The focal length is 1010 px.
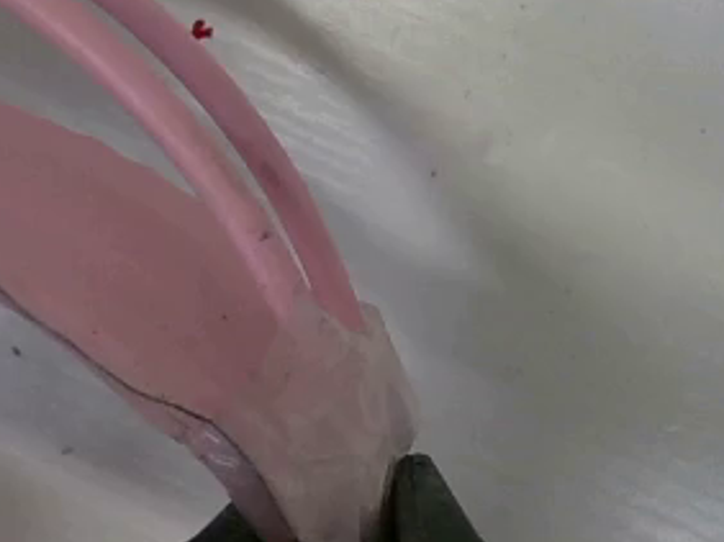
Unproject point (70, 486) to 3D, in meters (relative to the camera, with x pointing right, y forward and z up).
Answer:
(-0.058, 0.201, -0.043)

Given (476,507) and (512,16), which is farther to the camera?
(476,507)

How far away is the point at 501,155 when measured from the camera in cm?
16.7

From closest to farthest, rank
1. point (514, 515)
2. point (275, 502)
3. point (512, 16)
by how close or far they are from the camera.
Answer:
1. point (275, 502)
2. point (512, 16)
3. point (514, 515)

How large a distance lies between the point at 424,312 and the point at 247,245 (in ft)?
0.184

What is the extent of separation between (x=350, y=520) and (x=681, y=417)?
0.257 ft

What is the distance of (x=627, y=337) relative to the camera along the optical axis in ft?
0.562

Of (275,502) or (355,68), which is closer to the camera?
(275,502)

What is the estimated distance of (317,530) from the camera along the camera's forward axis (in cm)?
11.4

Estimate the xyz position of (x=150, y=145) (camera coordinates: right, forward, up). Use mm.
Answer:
(-37, 178, 22)

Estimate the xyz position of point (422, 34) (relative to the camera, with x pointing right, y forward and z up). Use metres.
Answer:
(0.010, 0.165, 0.038)

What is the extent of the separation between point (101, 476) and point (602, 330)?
0.333 feet

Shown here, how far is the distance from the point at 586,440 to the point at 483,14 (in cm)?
7.5

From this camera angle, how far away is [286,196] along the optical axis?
147 millimetres

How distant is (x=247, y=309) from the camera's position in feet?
0.409

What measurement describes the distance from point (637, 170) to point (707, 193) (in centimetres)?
1.2

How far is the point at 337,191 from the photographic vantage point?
0.174 metres

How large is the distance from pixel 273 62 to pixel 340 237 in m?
0.031

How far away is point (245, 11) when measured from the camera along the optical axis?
0.169 meters

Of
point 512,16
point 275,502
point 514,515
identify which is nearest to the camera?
point 275,502

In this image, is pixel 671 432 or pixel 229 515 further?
pixel 671 432

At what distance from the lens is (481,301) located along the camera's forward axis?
0.175 m

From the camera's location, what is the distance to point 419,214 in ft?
0.566
